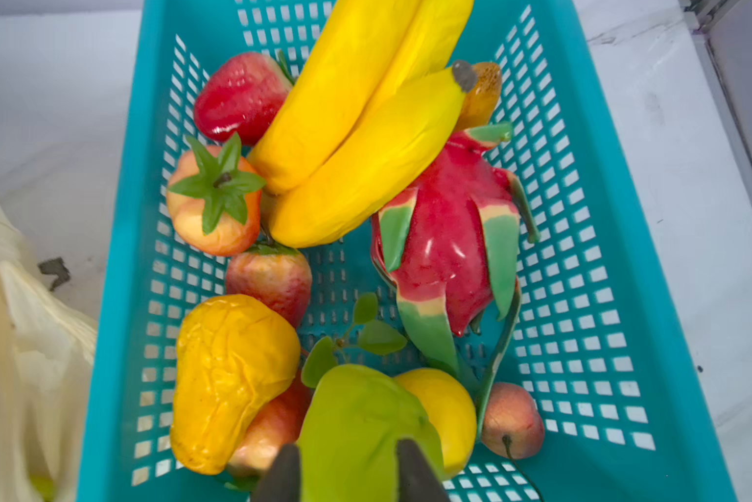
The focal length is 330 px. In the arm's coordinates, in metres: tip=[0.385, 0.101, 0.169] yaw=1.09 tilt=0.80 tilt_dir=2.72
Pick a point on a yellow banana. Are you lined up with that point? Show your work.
Yellow banana: pixel (374, 10)
Spot straight below the gripper: (355, 416)
Gap right in the picture ≈ 0.016 m
Gap up in the picture ≈ 0.164 m
Picture right, in the arm's axes = (cos(yaw), sin(yaw)) = (cos(1.09), sin(1.09)) = (0.462, 0.887)
Picture up, in the arm's axes = (-sin(yaw), cos(yaw)) = (-0.887, 0.462)
Move = gap right × picture right + gap up × picture up = 0.016 × (0.462, 0.887) + 0.164 × (-0.887, 0.462) = (-0.138, 0.090) m
Goal = tip + move = (0.385, 0.101) + (-0.138, 0.090) = (0.247, 0.191) m
Distance to move = √((-0.138)² + 0.090²) = 0.165 m
Lined up (within 0.02 m)? 0.165 ≥ 0.02, so no
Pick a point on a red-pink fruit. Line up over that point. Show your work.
Red-pink fruit: pixel (244, 93)
Spot straight below the gripper: (355, 416)
Gap right in the picture ≈ -0.067 m
Gap up in the picture ≈ 0.191 m
Picture right, in the arm's axes = (cos(yaw), sin(yaw)) = (cos(1.09), sin(1.09)) = (0.462, 0.887)
Picture up, in the arm's axes = (-sin(yaw), cos(yaw)) = (-0.887, 0.462)
Move = gap right × picture right + gap up × picture up = -0.067 × (0.462, 0.887) + 0.191 × (-0.887, 0.462) = (-0.200, 0.029) m
Goal = tip + move = (0.385, 0.101) + (-0.200, 0.029) = (0.185, 0.130) m
Distance to move = √((-0.200)² + 0.029²) = 0.202 m
Lined up before the move (within 0.02 m)? 0.202 ≥ 0.02, so no
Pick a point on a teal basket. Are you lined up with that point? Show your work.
Teal basket: pixel (626, 469)
Spot straight below the gripper: (355, 416)
Gap right in the picture ≈ 0.130 m
Gap up in the picture ≈ -0.018 m
Picture right, in the arm's axes = (cos(yaw), sin(yaw)) = (cos(1.09), sin(1.09)) = (0.462, 0.887)
Picture up, in the arm's axes = (-sin(yaw), cos(yaw)) = (-0.887, 0.462)
Move = gap right × picture right + gap up × picture up = 0.130 × (0.462, 0.887) + (-0.018) × (-0.887, 0.462) = (0.076, 0.107) m
Goal = tip + move = (0.385, 0.101) + (0.076, 0.107) = (0.461, 0.208) m
Distance to move = √(0.076² + 0.107²) = 0.131 m
Lined up (within 0.02 m)? 0.131 ≥ 0.02, so no
